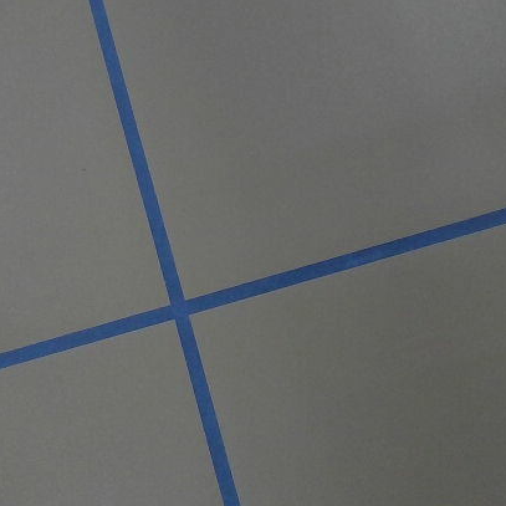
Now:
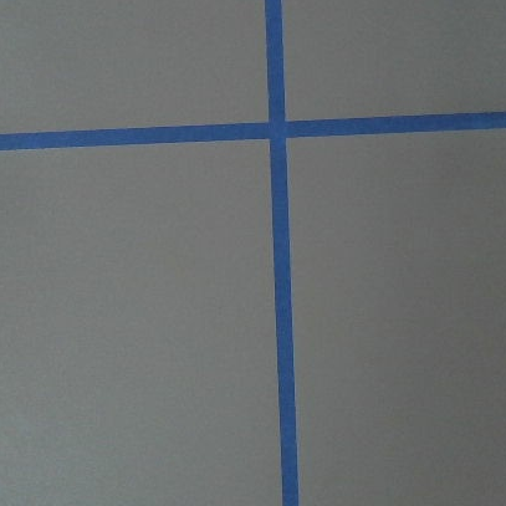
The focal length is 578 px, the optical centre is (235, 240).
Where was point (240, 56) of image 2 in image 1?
[133, 254]
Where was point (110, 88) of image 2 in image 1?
[25, 308]
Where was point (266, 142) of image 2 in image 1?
[172, 322]
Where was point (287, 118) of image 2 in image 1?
[186, 297]
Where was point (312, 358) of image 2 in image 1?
out of view
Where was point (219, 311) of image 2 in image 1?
[164, 491]
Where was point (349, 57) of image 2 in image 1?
[227, 233]
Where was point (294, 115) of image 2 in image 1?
[190, 293]
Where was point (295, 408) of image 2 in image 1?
out of view
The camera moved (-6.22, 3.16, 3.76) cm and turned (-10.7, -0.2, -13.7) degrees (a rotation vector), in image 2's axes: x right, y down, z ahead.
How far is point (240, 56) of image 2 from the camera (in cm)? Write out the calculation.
In image 1: (133, 254)
Lens distortion: small
With the camera's turn undone = (133, 254) rotated by (10.7, 0.2, 13.7) degrees = (146, 121)
Shift in x = 146 − 240 = -94 px
Pixels from centre = 146 − 235 = -89 px
Depth = (focal length × move right − pixels from centre × move ahead) ÷ shift = (578 × (-6.22) − (-89) × 3.76) ÷ (-94) = (-3595.16 − (-334.64)) ÷ (-94) = -3260.52 ÷ (-94) = 34.7 cm
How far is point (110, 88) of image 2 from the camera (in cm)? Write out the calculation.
In image 1: (25, 308)
Lens distortion: small
With the camera's turn undone = (25, 308) rotated by (10.7, 0.2, 13.7) degrees = (29, 149)
Shift in x = 29 − 110 = -81 px
Pixels from centre = 29 − 235 = -206 px
Depth = (focal length × move right − pixels from centre × move ahead) ÷ shift = (578 × (-6.22) − (-206) × 3.76) ÷ (-81) = (-3595.16 − (-774.56)) ÷ (-81) = -2820.6 ÷ (-81) = 34.8 cm
